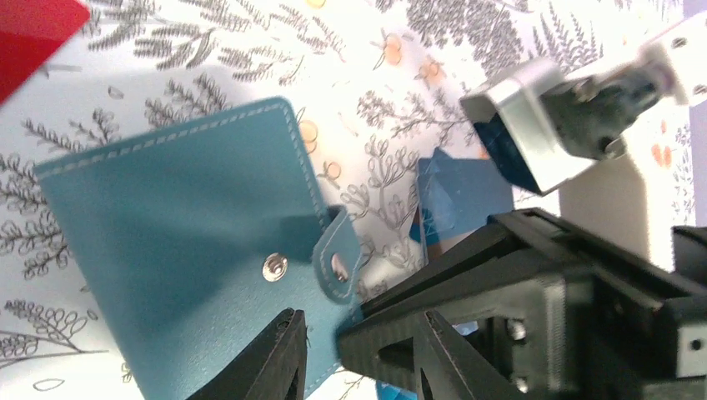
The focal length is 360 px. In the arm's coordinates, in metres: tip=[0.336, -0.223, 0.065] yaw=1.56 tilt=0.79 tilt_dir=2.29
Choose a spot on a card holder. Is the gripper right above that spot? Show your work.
Card holder: at (212, 245)
Going straight down, the gripper lands at: (299, 304)
Offset right in the image ≈ -0.030 m
Offset up in the image ≈ 0.022 m
Image right, in the arm's axes = (cos(yaw), sin(yaw)) = (cos(1.56), sin(1.56)) = (0.011, 1.000)
Image up, in the arm's axes = (-sin(yaw), cos(yaw)) = (-1.000, 0.011)
Move = offset right × image right + offset up × image up = -0.030 × (0.011, 1.000) + 0.022 × (-1.000, 0.011) = (-0.022, -0.030) m
New position = tip + move = (0.336, -0.223) + (-0.022, -0.030) = (0.314, -0.253) m
Length of the move = √((-0.022)² + (-0.030)²) = 0.037 m
Lined up (within 0.02 m)? 0.037 ≥ 0.02, so no
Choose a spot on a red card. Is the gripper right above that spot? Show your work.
Red card: at (40, 22)
Going straight down, the gripper lands at: (299, 304)
Offset right in the image ≈ -0.072 m
Offset up in the image ≈ 0.086 m
Image right, in the arm's axes = (cos(yaw), sin(yaw)) = (cos(1.56), sin(1.56)) = (0.011, 1.000)
Image up, in the arm's axes = (-sin(yaw), cos(yaw)) = (-1.000, 0.011)
Move = offset right × image right + offset up × image up = -0.072 × (0.011, 1.000) + 0.086 × (-1.000, 0.011) = (-0.087, -0.071) m
New position = tip + move = (0.336, -0.223) + (-0.087, -0.071) = (0.249, -0.294) m
Length of the move = √((-0.087)² + (-0.071)²) = 0.112 m
Lined up (within 0.02 m)? 0.112 ≥ 0.02, so no
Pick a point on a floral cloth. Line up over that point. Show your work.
Floral cloth: at (374, 62)
Going straight down, the gripper lands at: (299, 304)
Offset right in the image ≈ 0.050 m
Offset up in the image ≈ 0.105 m
Image right, in the arm's axes = (cos(yaw), sin(yaw)) = (cos(1.56), sin(1.56)) = (0.011, 1.000)
Image up, in the arm's axes = (-sin(yaw), cos(yaw)) = (-1.000, 0.011)
Move = offset right × image right + offset up × image up = 0.050 × (0.011, 1.000) + 0.105 × (-1.000, 0.011) = (-0.104, 0.051) m
New position = tip + move = (0.336, -0.223) + (-0.104, 0.051) = (0.232, -0.172) m
Length of the move = √((-0.104)² + 0.051²) = 0.116 m
Lined up already (within 0.02 m)? 0.116 ≥ 0.02, so no
